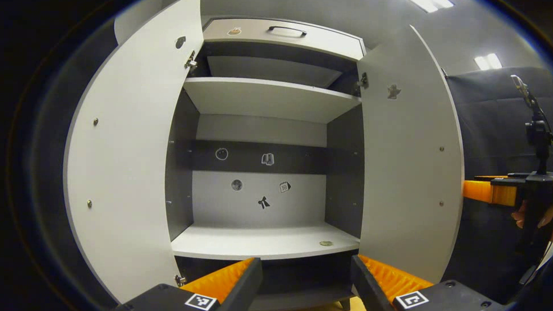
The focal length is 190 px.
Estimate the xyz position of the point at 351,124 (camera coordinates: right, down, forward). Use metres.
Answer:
(0.226, -0.112, 0.521)

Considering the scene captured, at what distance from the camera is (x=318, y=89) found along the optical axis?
1.478 feet

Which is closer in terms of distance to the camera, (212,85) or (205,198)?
(212,85)

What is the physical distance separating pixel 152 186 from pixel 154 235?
102 mm

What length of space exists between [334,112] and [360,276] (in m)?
0.573

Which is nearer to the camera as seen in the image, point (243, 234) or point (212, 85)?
point (212, 85)

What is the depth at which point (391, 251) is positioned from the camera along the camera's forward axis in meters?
0.274

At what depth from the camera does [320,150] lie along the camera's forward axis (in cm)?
68.1

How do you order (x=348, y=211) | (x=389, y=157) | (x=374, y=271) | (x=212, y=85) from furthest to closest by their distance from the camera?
(x=348, y=211)
(x=212, y=85)
(x=389, y=157)
(x=374, y=271)

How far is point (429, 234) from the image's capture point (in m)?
0.195

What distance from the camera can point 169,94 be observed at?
31.0cm

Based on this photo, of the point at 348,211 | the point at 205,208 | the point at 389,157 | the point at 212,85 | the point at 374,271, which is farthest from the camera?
the point at 205,208

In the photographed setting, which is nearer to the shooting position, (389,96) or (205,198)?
(389,96)

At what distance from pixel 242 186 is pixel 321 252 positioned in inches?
14.47

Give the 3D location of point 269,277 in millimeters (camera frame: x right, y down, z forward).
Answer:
(-45, 476, 503)

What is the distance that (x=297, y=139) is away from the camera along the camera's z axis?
2.223 feet

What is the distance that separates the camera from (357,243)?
385mm

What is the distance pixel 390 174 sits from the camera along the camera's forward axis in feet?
1.056

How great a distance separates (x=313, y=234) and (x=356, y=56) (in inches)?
25.75

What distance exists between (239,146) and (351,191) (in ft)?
1.341

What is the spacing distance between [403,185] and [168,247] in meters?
0.508

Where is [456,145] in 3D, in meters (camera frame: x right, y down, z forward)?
(0.262, -0.028, 0.172)

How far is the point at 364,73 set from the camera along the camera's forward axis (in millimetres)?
423
